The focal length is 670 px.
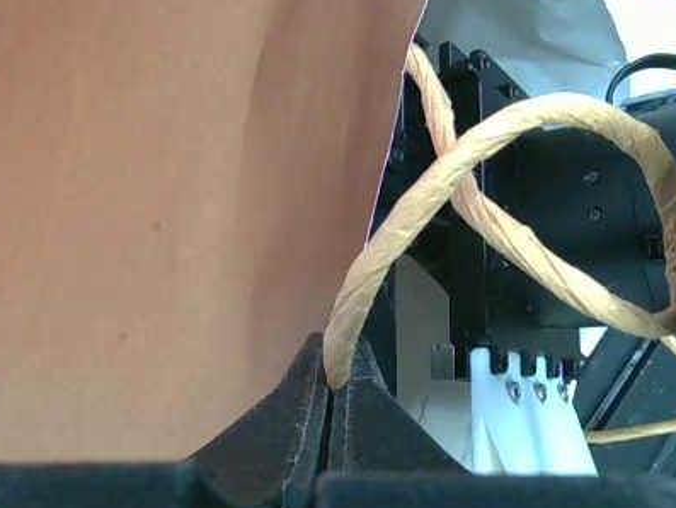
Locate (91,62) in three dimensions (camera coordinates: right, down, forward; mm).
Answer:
(-86, -67, 236)

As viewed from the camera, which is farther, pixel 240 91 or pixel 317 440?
pixel 240 91

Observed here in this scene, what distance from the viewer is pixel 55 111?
243 mm

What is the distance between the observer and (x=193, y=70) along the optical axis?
0.668ft

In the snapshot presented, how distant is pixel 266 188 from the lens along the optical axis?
0.176 metres

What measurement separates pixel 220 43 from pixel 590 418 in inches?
13.69

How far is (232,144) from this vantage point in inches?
7.38

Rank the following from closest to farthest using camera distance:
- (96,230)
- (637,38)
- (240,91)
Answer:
(240,91)
(96,230)
(637,38)

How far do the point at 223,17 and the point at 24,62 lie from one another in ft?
0.355

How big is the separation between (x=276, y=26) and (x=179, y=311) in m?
0.083

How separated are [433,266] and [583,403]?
0.301 metres

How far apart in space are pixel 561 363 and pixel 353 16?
0.384 feet

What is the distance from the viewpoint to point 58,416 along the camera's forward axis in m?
0.209

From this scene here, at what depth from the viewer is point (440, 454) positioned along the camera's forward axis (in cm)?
8.3

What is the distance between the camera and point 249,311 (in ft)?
0.560

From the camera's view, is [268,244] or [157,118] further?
[157,118]

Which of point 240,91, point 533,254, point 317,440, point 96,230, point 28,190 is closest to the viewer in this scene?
point 317,440

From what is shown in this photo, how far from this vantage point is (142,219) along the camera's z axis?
0.203 m

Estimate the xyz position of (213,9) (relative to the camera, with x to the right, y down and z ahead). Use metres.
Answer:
(-0.037, -0.074, 0.204)

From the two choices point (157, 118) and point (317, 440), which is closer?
point (317, 440)

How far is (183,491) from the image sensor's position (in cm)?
3.7

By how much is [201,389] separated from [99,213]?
0.246 feet

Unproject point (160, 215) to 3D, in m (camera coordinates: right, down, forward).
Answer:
(-0.052, -0.011, 0.199)
